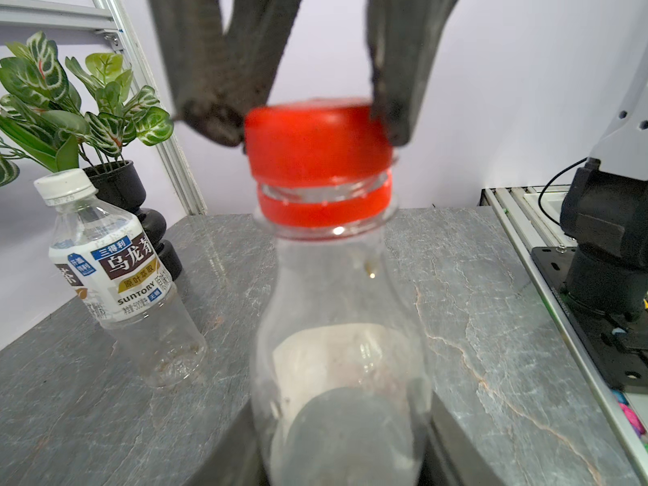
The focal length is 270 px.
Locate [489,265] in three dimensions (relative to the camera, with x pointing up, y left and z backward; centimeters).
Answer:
(-2.9, -23.1, -36.9)

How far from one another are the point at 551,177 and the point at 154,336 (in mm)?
698

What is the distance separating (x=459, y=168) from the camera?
553mm

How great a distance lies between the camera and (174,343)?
28.5 cm

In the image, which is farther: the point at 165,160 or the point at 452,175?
the point at 165,160

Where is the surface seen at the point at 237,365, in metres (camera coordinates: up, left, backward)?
(-0.127, 0.095, -0.310)

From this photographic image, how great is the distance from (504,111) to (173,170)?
726 mm

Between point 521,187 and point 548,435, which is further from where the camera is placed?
point 521,187

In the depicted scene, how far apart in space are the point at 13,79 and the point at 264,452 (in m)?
0.458

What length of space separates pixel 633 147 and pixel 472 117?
0.350 meters

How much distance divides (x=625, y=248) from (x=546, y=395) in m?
0.132

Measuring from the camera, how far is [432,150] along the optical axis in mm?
546

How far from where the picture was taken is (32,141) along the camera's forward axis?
31.3cm

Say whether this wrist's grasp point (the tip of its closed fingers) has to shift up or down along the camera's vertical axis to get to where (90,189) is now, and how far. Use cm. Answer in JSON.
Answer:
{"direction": "up", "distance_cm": 8.8}

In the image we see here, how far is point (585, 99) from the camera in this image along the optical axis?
45.2cm

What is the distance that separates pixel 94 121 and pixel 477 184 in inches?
25.07

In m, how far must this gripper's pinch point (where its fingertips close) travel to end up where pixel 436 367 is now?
0.209

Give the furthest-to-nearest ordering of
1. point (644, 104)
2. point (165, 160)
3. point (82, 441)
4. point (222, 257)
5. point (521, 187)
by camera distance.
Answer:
point (165, 160) → point (521, 187) → point (222, 257) → point (82, 441) → point (644, 104)

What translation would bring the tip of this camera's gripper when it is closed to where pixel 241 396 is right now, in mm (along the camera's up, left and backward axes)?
(-94, 86, -183)

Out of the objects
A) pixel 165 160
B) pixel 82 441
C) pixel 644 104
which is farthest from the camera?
pixel 165 160

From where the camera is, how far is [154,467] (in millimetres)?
241

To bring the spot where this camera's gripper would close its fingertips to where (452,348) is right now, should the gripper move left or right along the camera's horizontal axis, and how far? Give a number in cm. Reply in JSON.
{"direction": "right", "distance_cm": 12.9}

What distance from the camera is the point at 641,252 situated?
20.6 cm

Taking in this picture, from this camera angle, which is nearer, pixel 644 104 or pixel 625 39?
pixel 644 104

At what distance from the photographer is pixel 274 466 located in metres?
0.062

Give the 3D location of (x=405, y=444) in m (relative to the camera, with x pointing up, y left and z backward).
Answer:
(-0.044, -0.019, -0.063)

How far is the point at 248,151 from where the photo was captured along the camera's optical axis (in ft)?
0.209
